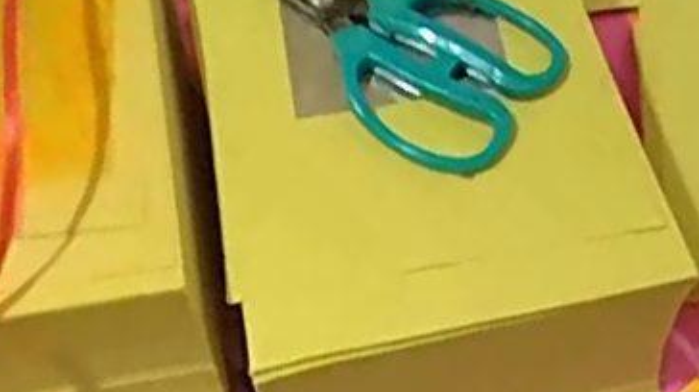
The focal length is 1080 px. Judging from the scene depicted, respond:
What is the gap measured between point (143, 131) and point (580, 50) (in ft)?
0.59

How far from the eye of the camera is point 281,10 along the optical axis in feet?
1.50

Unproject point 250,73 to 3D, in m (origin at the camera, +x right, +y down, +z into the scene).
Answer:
(-0.041, -0.050, 0.443)

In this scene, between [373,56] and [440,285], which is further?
[373,56]

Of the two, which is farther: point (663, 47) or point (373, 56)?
point (663, 47)

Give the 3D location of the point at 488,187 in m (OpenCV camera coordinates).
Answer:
(0.053, -0.003, 0.409)

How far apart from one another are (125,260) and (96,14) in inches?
4.40

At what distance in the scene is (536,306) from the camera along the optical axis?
1.245 ft

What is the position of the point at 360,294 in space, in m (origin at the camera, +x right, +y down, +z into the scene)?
(0.004, 0.036, 0.389)

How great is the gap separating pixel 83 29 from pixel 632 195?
8.73 inches

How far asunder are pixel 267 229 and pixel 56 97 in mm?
94

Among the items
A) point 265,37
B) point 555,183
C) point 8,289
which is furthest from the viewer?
point 265,37

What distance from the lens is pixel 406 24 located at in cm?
44.0

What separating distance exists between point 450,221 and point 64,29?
0.17 m

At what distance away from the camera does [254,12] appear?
456 mm

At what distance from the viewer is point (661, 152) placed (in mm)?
510

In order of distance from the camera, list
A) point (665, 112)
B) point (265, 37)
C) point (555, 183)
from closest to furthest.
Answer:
point (555, 183)
point (265, 37)
point (665, 112)

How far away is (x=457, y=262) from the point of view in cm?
39.2

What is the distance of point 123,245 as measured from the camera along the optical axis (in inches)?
14.88

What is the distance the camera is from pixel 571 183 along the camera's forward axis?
1.327 ft

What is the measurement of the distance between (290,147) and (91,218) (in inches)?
3.36

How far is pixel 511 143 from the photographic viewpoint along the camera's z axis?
0.41 meters

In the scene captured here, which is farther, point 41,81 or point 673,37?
point 673,37
